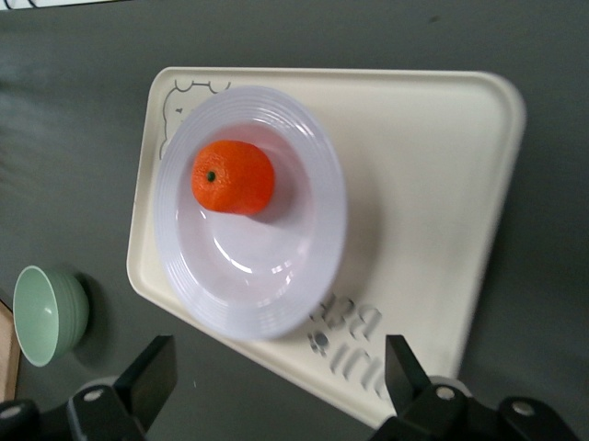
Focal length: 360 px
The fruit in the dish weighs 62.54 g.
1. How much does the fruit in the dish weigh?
The fruit in the dish weighs 62.54 g.
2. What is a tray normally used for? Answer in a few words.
Carrying food and dishes
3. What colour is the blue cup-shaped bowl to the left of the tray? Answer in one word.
Green
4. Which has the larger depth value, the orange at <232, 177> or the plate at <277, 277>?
The plate.
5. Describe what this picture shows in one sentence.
An orange fruit sits in a pale round dish on a cream tray, with a small green bowl to the left on a dark grey surface and black gripper fingers at the bottom edge.
